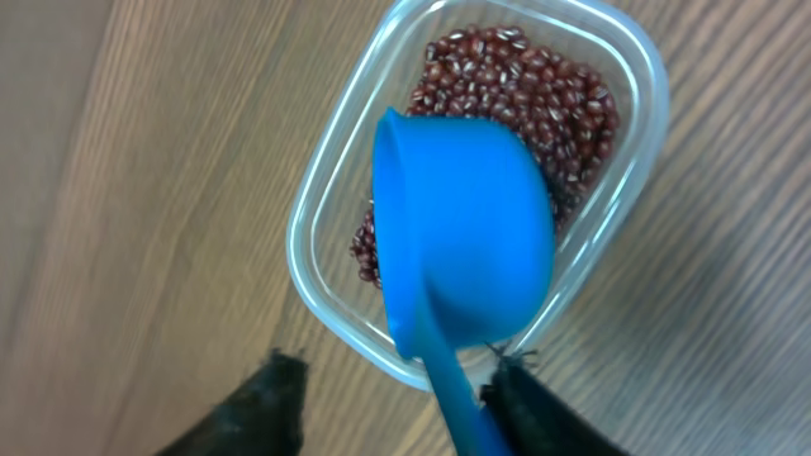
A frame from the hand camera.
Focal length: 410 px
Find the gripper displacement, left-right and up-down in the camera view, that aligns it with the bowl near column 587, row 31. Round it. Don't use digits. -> seven centimetres to the right; seven centimetres up
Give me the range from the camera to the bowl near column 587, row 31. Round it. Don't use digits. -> fourteen centimetres
